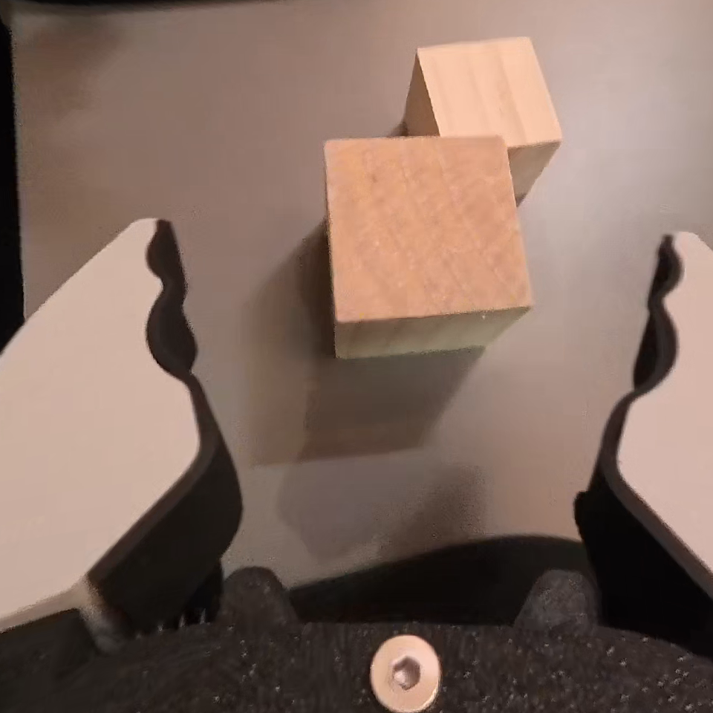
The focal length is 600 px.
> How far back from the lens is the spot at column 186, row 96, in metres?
0.211
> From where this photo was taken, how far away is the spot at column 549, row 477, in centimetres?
19.2
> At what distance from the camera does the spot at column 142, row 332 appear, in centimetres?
9.5
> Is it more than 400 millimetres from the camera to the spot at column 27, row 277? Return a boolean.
false
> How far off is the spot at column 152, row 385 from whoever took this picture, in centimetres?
8.6
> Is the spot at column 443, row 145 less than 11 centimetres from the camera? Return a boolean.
false
